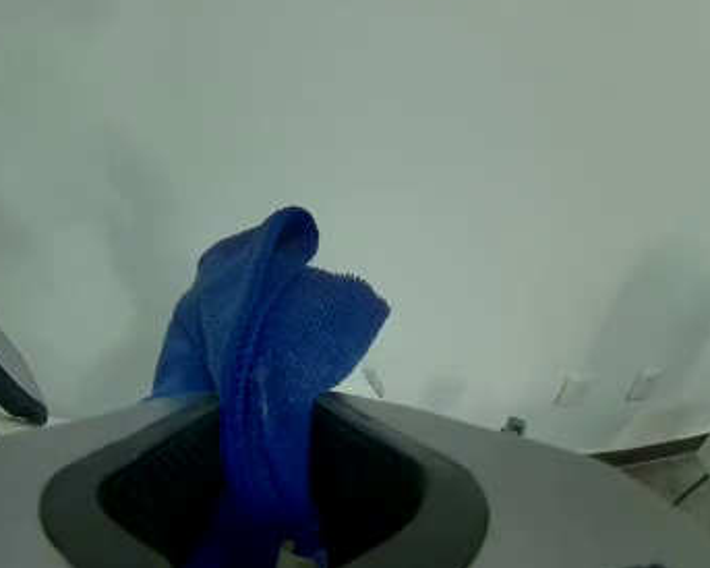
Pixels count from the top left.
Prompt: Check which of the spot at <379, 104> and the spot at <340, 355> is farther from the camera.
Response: The spot at <379, 104>.

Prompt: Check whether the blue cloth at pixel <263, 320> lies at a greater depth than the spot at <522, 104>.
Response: No.

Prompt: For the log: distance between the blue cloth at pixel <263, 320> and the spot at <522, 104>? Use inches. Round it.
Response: 25 inches.

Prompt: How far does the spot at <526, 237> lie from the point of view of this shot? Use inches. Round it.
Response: 25 inches.

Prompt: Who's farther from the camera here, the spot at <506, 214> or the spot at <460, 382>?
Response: The spot at <460, 382>.

